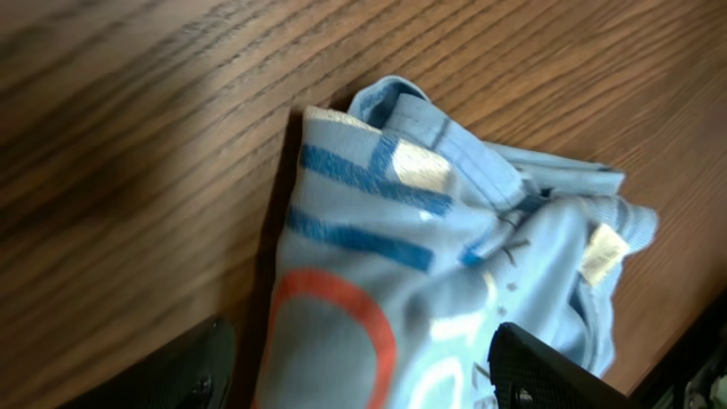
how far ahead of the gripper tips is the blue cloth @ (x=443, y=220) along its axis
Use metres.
0.043
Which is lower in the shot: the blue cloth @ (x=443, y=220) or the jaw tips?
the jaw tips
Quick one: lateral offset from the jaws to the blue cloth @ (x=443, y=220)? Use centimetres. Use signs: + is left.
-2.8
